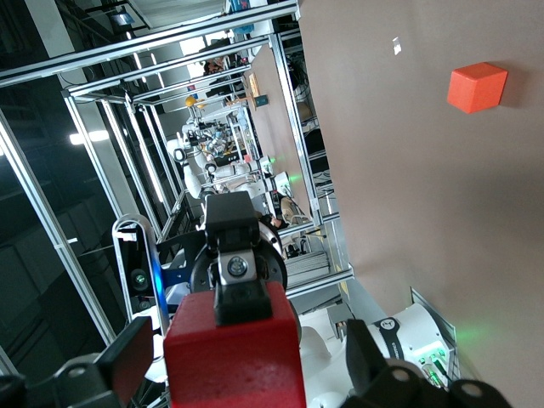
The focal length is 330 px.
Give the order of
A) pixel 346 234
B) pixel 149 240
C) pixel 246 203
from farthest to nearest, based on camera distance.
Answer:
pixel 346 234
pixel 149 240
pixel 246 203

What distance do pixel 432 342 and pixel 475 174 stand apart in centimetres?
48.6

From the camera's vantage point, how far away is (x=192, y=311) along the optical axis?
15.3 cm

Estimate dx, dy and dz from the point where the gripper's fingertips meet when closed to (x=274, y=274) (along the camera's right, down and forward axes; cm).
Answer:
(1.1, -0.9, 7.8)

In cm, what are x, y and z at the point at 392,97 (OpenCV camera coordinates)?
(27.4, -25.1, 75.9)

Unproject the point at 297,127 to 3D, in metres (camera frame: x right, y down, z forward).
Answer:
(0.148, -0.486, 2.045)

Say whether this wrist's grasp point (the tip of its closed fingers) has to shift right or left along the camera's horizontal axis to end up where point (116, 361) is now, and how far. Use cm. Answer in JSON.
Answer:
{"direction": "left", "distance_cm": 4.5}

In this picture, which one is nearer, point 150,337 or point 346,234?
point 150,337

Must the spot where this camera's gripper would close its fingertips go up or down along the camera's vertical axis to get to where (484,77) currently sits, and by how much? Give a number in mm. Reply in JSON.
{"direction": "up", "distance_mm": 233}

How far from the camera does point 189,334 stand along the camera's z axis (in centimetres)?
13.2

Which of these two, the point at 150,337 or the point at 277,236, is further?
the point at 277,236

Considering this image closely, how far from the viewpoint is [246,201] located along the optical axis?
21.4cm

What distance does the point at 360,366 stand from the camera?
0.401 ft

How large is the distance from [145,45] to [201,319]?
128.0cm

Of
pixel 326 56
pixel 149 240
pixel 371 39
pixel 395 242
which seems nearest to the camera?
pixel 149 240

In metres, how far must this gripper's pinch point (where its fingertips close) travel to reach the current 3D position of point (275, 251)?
0.08

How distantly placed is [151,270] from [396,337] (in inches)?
30.25

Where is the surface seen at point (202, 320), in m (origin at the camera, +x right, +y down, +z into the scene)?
(-0.031, 0.050, 0.143)

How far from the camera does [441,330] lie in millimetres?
850

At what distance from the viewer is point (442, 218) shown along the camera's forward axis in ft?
2.31

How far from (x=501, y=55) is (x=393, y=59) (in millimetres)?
290

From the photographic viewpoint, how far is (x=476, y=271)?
64.3cm

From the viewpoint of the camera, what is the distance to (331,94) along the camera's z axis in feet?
3.84

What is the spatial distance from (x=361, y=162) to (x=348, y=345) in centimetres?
98.6

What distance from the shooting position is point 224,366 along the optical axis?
0.434 ft

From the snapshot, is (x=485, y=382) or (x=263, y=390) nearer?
(x=263, y=390)

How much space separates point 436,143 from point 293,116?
144.9 centimetres
